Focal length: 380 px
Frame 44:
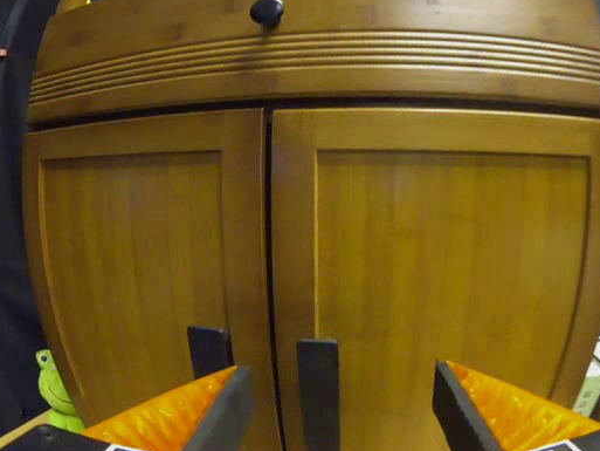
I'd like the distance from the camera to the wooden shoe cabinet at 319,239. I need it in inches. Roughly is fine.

11

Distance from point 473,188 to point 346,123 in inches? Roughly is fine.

4

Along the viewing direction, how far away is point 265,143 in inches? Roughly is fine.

11

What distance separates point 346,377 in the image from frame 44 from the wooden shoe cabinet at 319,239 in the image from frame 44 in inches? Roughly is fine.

5

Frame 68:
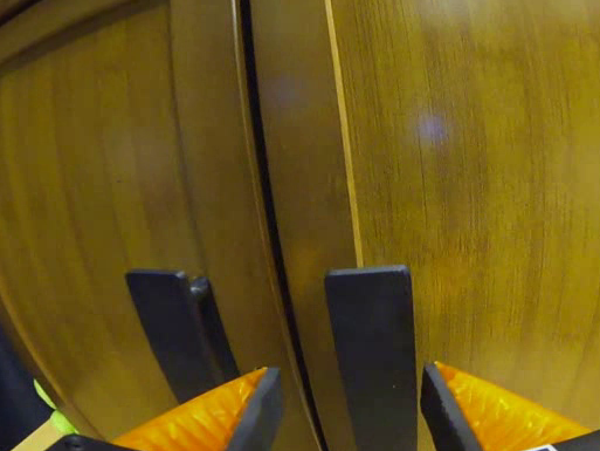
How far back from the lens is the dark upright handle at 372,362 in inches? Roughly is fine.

6

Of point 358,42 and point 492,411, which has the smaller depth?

point 492,411

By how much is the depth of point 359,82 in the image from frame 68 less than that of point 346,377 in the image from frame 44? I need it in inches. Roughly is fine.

6

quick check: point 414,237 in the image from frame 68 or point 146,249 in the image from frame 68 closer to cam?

point 414,237 in the image from frame 68

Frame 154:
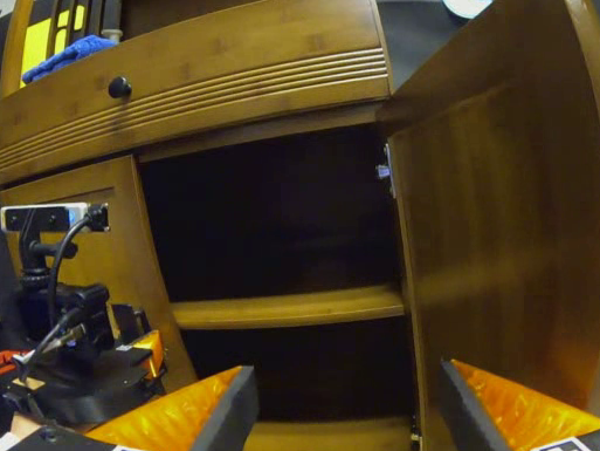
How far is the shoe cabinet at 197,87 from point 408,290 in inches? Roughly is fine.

12

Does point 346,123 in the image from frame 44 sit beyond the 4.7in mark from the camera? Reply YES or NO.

YES

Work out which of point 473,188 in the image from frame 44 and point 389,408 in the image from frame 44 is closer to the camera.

point 473,188 in the image from frame 44

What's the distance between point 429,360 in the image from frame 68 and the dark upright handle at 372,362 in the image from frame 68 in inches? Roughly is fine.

2

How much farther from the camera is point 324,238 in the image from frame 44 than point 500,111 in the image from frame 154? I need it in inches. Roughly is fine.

6

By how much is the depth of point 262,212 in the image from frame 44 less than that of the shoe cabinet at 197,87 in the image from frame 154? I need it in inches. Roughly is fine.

3

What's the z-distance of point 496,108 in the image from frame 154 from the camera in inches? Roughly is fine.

5

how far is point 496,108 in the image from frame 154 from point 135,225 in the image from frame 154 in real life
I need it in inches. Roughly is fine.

15

